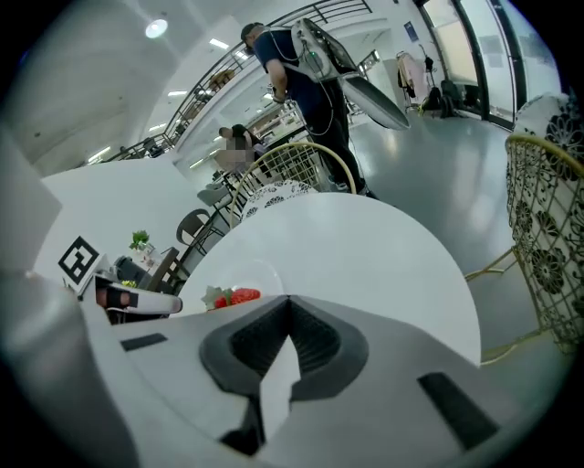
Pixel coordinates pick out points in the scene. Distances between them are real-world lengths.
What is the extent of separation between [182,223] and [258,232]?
6.509 feet

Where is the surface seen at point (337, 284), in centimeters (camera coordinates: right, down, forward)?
(4.8, 5.6, 13.3)

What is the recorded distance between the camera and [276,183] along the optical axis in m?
0.605

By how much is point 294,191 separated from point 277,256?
42.7 centimetres

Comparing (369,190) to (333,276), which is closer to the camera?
(333,276)

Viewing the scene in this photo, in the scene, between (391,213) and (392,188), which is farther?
(392,188)

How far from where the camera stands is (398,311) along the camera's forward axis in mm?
87

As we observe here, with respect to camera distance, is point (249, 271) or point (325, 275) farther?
point (249, 271)

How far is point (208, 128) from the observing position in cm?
349.1

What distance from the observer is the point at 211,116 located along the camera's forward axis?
10.549 feet

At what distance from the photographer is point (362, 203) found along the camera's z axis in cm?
19.0

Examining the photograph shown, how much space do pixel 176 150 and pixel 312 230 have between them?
6207mm

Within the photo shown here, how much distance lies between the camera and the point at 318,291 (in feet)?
0.453

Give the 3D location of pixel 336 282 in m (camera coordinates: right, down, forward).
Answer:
(0.048, 0.055, 0.135)

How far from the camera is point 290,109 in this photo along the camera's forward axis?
10.344 feet

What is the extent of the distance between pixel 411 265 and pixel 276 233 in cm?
20.6

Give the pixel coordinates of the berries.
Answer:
(235, 297)

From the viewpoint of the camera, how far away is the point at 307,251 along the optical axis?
7.24 inches
